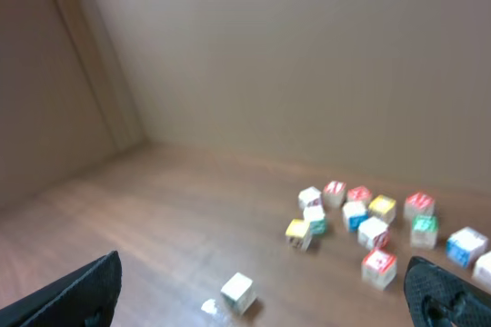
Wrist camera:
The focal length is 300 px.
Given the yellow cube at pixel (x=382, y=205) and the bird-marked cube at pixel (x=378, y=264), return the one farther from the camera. The more distant is the yellow cube.
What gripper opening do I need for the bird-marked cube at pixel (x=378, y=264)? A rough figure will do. Looks like 4 cm.
